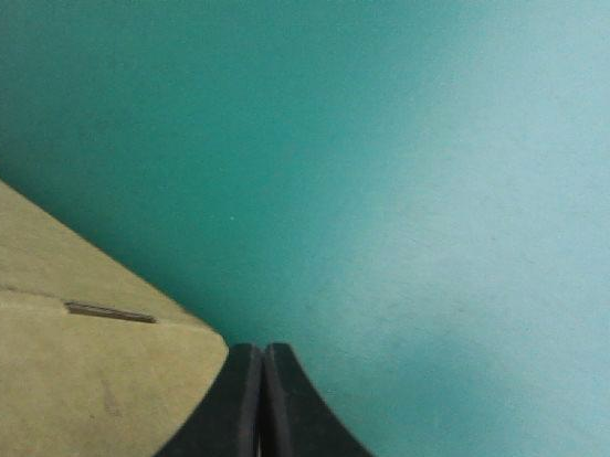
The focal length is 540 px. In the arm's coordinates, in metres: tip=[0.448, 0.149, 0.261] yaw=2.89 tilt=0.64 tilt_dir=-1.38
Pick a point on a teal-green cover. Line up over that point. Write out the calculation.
Teal-green cover: at (400, 166)
Going straight down, the gripper lands at: (356, 368)
Error right in the image: about 0.027 m
Error up in the image: about 0.108 m
Image right, in the arm's axes = (cos(yaw), sin(yaw)) = (cos(2.89), sin(2.89)) = (-0.969, 0.249)
Image up, in the arm's axes = (-sin(yaw), cos(yaw)) = (-0.249, -0.969)
Move = error right * image right + error up * image up = 0.027 * (-0.969, 0.249) + 0.108 * (-0.249, -0.969) = (-0.053, -0.098) m
Goal = tip + move = (0.448, 0.149) + (-0.053, -0.098) = (0.395, 0.051) m
Length of the move = sqrt((-0.053)^2 + (-0.098)^2) = 0.111 m
Lined up to begin with (within 0.02 m)? 0.111 >= 0.02, so no
